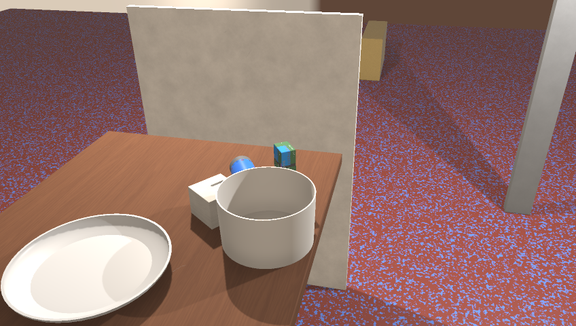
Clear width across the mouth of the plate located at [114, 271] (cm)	25.4 centimeters
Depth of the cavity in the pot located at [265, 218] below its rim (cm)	9.7 centimeters
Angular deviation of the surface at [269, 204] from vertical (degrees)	2°
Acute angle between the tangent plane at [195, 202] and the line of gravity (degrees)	0°
